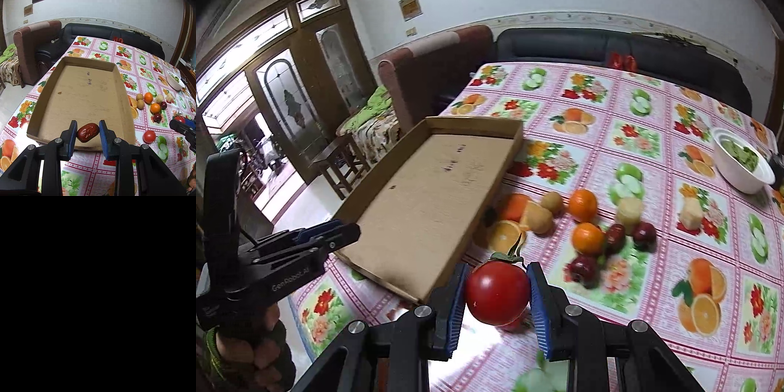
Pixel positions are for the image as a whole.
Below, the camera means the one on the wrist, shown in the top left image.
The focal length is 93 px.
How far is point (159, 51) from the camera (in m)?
1.097
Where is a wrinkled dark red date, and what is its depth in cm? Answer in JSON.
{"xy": [87, 132], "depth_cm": 10.5}
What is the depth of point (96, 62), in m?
0.342
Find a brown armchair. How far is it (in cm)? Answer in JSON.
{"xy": [31, 49], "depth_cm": 98.1}
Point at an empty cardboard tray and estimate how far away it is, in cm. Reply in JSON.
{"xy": [86, 93], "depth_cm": 26.1}
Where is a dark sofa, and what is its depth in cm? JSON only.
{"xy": [107, 36], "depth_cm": 119.6}
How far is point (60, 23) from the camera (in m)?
1.290
